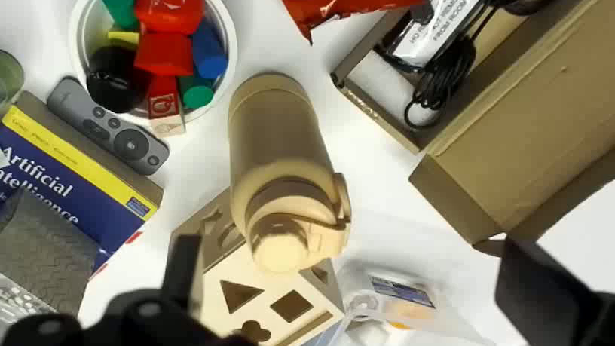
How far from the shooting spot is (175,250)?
141mm

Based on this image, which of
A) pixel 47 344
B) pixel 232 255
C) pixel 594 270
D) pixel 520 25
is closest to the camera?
pixel 47 344

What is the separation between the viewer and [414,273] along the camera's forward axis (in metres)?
0.75

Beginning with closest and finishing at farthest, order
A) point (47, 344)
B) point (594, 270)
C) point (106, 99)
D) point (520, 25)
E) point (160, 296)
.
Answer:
point (47, 344)
point (160, 296)
point (106, 99)
point (520, 25)
point (594, 270)

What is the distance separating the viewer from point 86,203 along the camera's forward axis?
582mm

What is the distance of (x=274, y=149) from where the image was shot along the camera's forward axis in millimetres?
447

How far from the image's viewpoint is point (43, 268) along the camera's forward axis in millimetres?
508

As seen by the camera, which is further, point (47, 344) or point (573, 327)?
point (573, 327)

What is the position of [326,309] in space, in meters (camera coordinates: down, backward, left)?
(0.144, -0.582, -0.019)

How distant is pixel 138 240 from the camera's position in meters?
0.67

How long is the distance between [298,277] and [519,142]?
266mm

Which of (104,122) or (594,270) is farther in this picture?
(594,270)

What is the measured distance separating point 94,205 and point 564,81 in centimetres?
50.2

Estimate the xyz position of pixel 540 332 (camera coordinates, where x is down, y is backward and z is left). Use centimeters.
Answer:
(4.0, -14.3, -5.7)

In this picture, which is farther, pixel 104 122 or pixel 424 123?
pixel 424 123

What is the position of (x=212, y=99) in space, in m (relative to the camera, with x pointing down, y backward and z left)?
(-0.071, -0.529, 0.092)

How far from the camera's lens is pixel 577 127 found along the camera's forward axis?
0.58 metres

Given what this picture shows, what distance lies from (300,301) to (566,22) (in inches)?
14.56

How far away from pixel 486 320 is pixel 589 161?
0.33 metres

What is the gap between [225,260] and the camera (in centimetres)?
54.5

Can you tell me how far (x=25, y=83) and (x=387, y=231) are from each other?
45.6cm

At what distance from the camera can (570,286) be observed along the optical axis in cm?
13.4

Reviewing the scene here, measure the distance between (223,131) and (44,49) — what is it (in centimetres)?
20.2
